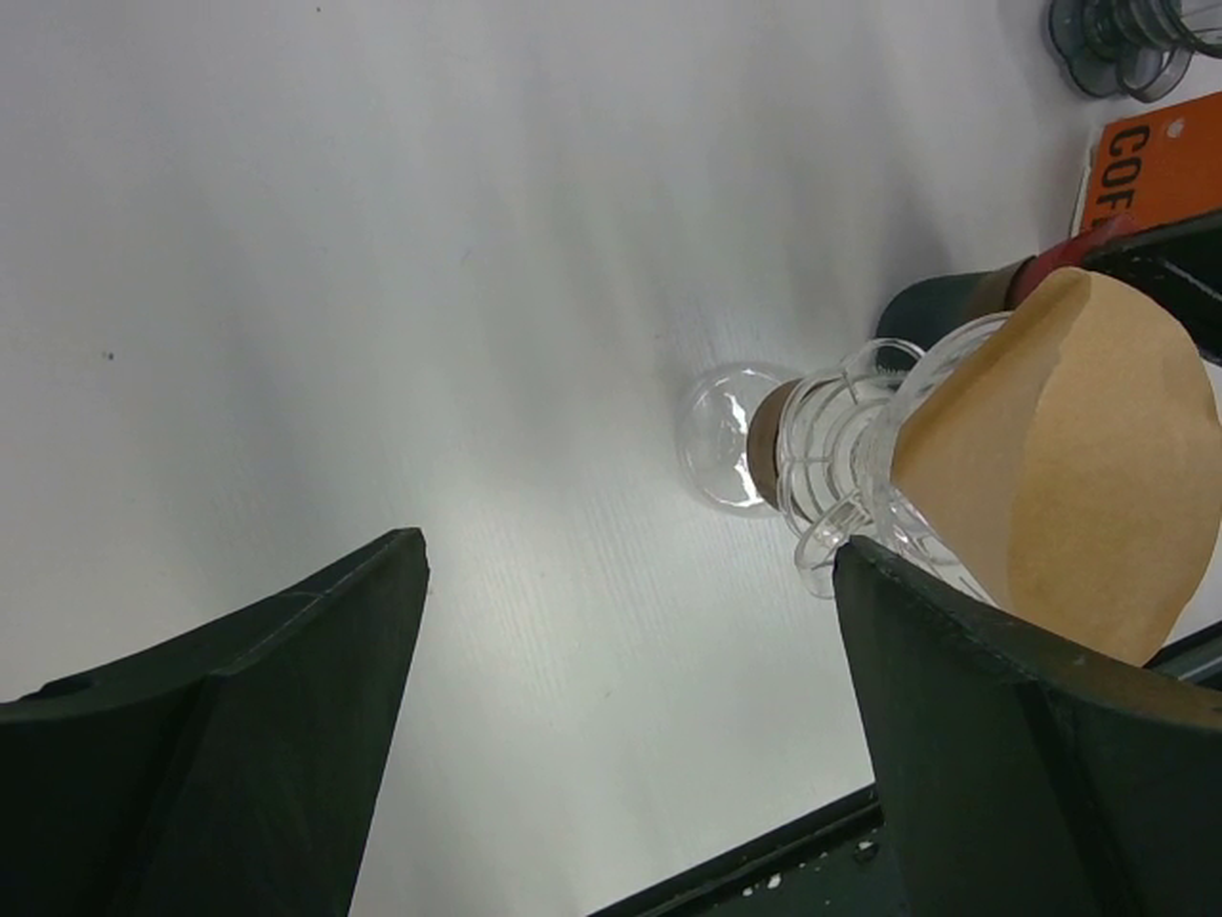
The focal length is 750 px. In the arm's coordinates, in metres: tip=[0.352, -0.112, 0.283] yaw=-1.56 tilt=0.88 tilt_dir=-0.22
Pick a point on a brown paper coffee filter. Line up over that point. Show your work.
Brown paper coffee filter: pixel (1062, 459)
Where the gripper would land: (504, 483)
Offset right in the picture ≈ 0.125 m
Offset up in the picture ≈ 0.018 m
Picture right, in the arm's axes = (cos(yaw), sin(yaw)) = (cos(-1.56), sin(-1.56)) = (0.011, -1.000)
Picture up, in the arm's axes = (-sin(yaw), cos(yaw)) = (1.000, 0.011)
Move = offset right · picture right + offset up · picture up = 0.125 · (0.011, -1.000) + 0.018 · (1.000, 0.011) = (0.019, -0.125) m
Goal = tip + move = (0.352, -0.112) + (0.019, -0.125) = (0.371, -0.237) m
Distance to move = √(0.019² + (-0.125)²) = 0.126 m
Lined up already (within 0.02 m)? 0.126 ≥ 0.02, so no
